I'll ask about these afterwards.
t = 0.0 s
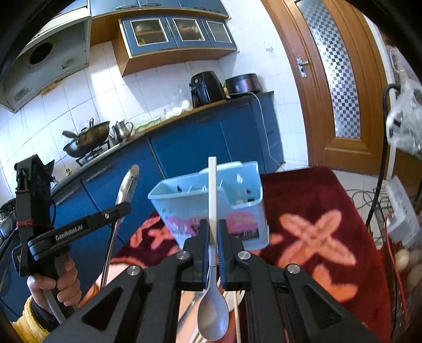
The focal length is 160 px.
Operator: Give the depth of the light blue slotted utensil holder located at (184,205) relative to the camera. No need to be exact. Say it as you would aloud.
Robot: twenty-five centimetres
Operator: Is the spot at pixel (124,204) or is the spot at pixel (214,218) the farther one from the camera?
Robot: the spot at pixel (124,204)
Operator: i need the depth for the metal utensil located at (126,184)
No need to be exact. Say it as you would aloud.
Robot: twenty-one centimetres
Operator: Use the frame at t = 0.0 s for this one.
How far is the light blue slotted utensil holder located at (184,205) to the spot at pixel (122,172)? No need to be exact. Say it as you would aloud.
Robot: fifty-seven centimetres
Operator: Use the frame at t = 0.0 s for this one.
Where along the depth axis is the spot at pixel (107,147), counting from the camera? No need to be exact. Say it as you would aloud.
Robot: eighty-two centimetres
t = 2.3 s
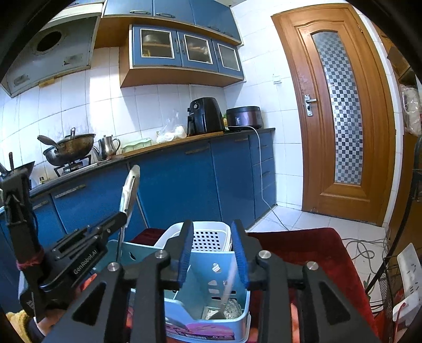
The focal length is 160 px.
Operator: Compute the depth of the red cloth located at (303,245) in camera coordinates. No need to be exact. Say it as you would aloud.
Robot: thirty centimetres
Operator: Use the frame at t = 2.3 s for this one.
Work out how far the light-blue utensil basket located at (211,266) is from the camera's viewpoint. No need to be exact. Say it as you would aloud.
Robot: sixteen centimetres
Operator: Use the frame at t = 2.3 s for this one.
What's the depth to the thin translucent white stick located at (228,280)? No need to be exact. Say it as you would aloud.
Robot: fifteen centimetres
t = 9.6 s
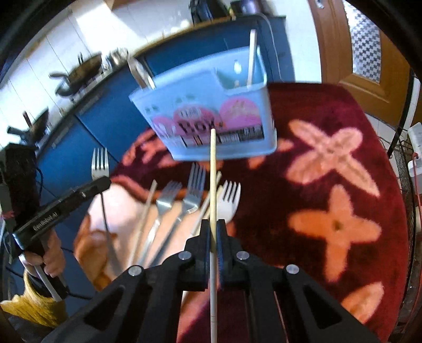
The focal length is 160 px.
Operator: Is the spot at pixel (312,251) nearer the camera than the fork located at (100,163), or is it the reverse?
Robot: the spot at pixel (312,251)
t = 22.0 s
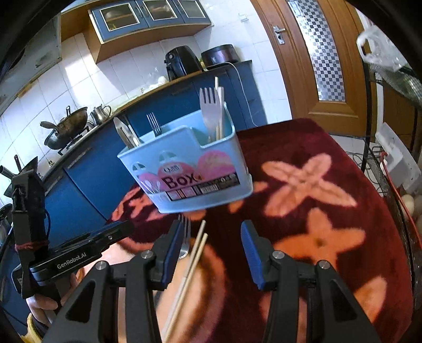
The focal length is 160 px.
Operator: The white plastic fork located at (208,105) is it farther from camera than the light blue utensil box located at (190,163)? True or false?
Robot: false
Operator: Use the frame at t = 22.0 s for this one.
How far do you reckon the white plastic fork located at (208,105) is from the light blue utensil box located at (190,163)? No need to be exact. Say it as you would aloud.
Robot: eight centimetres
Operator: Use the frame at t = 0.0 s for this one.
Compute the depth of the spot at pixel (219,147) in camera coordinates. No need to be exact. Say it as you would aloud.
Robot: one hundred two centimetres
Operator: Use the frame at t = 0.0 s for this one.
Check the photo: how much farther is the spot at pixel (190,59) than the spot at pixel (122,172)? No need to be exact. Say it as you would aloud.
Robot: fifty-four centimetres
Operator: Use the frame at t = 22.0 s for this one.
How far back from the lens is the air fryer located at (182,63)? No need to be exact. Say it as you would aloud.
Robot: ninety-four centimetres
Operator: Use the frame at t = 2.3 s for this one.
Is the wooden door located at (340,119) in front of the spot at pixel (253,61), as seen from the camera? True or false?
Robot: true
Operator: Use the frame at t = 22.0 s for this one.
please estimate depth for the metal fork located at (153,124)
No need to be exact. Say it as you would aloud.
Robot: twenty-four centimetres
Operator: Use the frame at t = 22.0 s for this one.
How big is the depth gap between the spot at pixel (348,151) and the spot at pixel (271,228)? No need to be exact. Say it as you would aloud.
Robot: seventy-four centimetres
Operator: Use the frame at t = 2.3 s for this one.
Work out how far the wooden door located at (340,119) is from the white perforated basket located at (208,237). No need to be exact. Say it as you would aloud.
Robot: one hundred twenty-eight centimetres
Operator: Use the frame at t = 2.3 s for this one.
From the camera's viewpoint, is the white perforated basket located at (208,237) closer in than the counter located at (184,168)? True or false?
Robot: true
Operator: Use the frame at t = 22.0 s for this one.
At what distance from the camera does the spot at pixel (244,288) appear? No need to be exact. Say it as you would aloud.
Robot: fourteen centimetres
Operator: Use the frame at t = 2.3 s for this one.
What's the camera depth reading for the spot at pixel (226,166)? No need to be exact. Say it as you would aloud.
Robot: one hundred two centimetres
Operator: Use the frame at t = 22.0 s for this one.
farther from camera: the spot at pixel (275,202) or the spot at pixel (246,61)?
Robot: the spot at pixel (246,61)
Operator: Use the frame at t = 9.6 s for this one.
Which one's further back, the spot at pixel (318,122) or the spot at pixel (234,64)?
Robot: the spot at pixel (318,122)
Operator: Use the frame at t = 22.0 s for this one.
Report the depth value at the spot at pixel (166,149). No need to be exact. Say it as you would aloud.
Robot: twenty-one centimetres
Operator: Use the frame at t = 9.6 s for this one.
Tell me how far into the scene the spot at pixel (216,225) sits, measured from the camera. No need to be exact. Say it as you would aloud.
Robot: eleven centimetres
